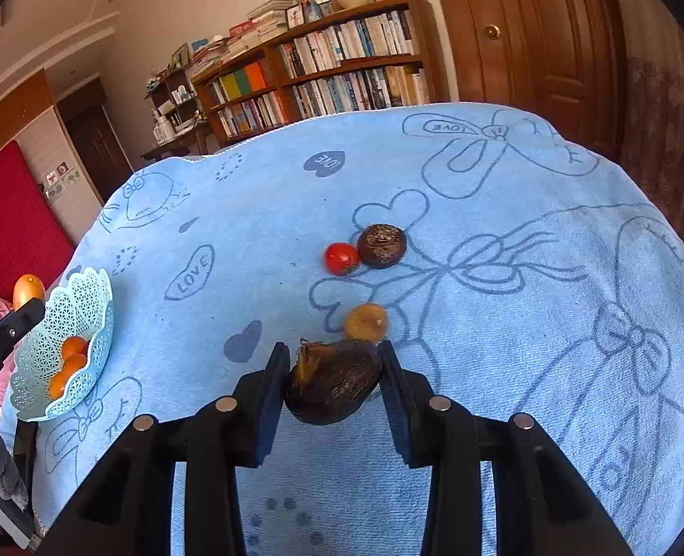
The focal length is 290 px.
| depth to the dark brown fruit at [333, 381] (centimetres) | 9.2 |
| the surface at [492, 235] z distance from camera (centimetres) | 21.4 |
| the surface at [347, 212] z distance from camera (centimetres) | 28.2 |
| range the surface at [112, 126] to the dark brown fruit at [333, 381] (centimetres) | 630.9 |
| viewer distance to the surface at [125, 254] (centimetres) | 36.4 |
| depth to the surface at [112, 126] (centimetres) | 355.1 |
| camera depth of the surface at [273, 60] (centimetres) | 116.9 |
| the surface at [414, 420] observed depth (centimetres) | 6.9 |
